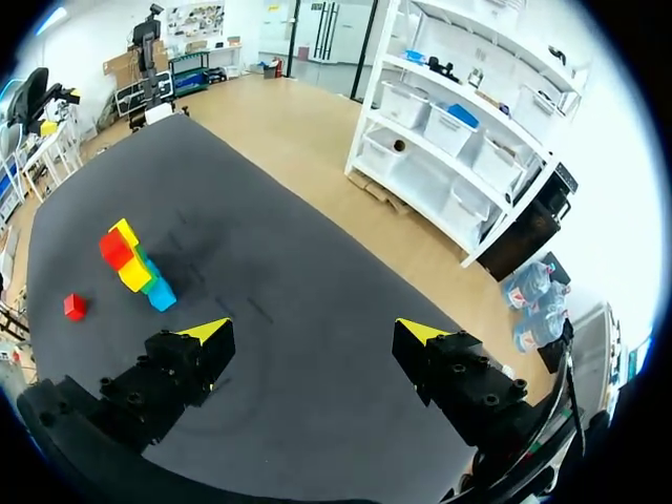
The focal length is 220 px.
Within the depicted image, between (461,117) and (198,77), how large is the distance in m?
3.388

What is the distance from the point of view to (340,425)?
19.3 centimetres

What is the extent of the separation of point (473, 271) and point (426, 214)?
1.694ft

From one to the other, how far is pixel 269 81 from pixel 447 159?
324.4 centimetres

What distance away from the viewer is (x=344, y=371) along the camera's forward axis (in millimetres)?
235

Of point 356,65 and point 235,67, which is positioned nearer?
point 356,65

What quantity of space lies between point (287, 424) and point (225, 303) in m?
0.170

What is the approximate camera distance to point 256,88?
254.3cm

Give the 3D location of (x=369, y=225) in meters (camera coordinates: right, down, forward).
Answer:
(0.285, -0.122, 1.341)

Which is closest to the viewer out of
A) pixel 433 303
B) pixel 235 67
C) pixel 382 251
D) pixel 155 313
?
pixel 155 313

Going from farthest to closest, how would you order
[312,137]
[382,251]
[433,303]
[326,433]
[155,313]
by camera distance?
[312,137] → [382,251] → [433,303] → [155,313] → [326,433]

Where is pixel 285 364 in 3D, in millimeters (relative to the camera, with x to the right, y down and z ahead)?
(-44, 141, 231)

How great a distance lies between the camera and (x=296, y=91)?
2.606m

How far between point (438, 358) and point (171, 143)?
68.1cm

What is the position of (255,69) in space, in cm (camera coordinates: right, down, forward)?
(-120.2, -315.7, 293.6)

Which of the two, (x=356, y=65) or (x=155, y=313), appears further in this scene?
(x=356, y=65)

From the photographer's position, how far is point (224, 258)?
29.9 centimetres

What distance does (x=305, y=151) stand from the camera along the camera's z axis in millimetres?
1713

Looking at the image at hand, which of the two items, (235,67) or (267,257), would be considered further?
(235,67)

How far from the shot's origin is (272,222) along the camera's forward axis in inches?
13.77

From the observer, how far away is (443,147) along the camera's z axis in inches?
40.05

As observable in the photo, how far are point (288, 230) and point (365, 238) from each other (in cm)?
97.7

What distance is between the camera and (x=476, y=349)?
6.3cm
